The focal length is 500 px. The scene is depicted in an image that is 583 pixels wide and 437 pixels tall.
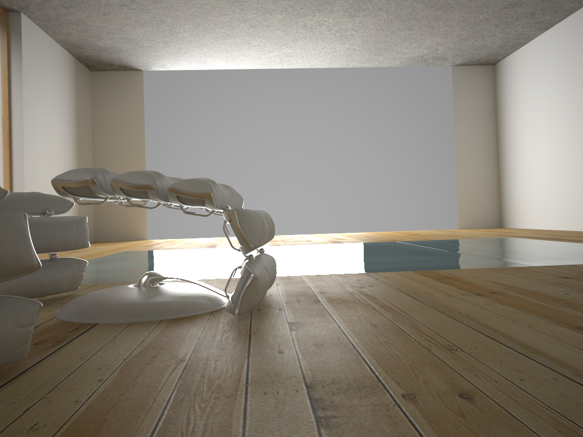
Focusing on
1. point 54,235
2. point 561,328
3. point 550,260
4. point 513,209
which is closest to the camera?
point 561,328

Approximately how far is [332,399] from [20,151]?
5.25m

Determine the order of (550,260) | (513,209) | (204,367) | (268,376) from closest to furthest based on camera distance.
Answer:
(268,376)
(204,367)
(550,260)
(513,209)

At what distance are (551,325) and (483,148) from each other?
6.87m

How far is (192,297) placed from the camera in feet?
4.97

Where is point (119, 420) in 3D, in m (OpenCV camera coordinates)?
(-0.24, 0.30, 0.70)

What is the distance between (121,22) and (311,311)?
5039 mm

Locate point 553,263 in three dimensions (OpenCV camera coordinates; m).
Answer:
(1.28, 0.29, 2.46)

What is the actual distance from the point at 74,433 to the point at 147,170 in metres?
0.91

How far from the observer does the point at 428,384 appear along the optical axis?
2.63ft

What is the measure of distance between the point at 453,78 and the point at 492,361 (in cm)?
730

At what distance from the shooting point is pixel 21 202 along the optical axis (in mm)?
1770

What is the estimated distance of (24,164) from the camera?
5.11 meters

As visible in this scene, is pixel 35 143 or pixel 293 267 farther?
pixel 35 143

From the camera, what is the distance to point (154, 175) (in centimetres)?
142

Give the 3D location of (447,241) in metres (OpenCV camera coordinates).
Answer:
(1.41, 0.34, 4.54)

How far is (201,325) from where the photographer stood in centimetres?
130

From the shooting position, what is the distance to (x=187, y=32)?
19.3ft

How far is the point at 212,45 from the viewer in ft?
20.7

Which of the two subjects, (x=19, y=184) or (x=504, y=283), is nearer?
(x=504, y=283)

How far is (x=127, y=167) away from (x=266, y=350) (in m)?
6.67

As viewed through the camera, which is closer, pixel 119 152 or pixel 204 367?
pixel 204 367

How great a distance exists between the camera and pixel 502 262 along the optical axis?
2.59 m
